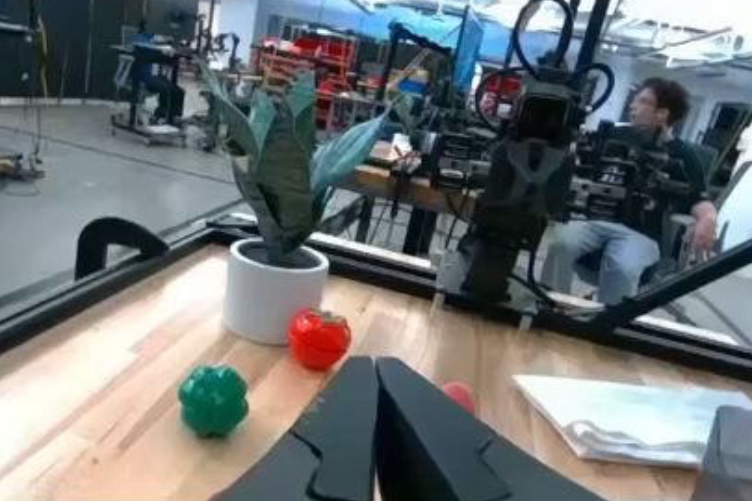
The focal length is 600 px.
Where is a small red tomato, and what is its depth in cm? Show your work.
Pixel: (318, 331)
Edge pixels: (288, 338), (350, 338)
Apparent size = 350 − 288 = 62 px
True size ≈ 5.3 cm
Depth = focal length × true size / apparent size = 600 × 5.3 / 62 = 51.3 cm
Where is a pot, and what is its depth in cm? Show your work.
Pixel: (270, 290)
Edge pixels: (227, 284), (320, 302)
Apparent size = √((320 − 227)² + (302 − 284)²) = 95 px
True size ≈ 8.9 cm
Depth = focal length × true size / apparent size = 600 × 8.9 / 95 = 56.2 cm
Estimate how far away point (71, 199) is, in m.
4.14
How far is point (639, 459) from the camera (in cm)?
47.8
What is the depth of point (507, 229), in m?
0.74
